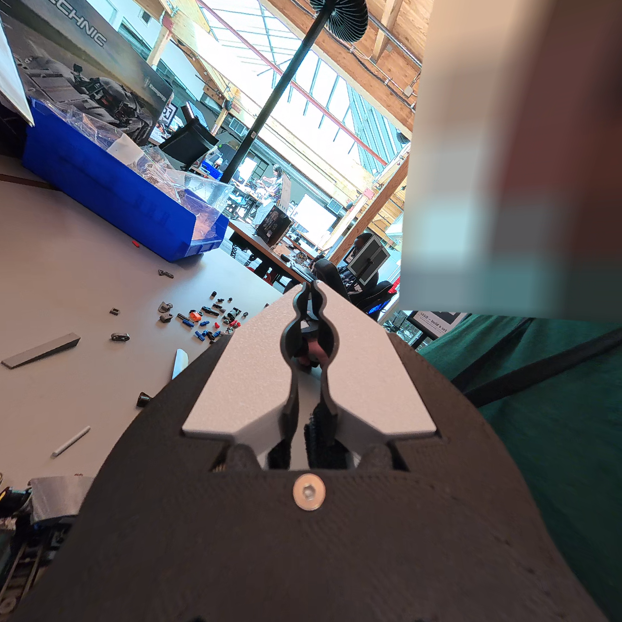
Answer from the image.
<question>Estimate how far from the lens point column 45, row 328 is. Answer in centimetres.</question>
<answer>22.2</answer>
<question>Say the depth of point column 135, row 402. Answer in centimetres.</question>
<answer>22.1</answer>
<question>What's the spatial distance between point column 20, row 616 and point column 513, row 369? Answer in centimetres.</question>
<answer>31.3</answer>
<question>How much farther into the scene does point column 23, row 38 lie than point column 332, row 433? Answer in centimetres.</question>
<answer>27.4</answer>
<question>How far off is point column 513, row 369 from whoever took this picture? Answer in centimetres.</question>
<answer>24.6</answer>
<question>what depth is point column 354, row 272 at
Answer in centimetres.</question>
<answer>192.7</answer>
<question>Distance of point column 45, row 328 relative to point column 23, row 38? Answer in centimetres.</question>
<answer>43.1</answer>
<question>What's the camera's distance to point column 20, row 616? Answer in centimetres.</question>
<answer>3.9</answer>
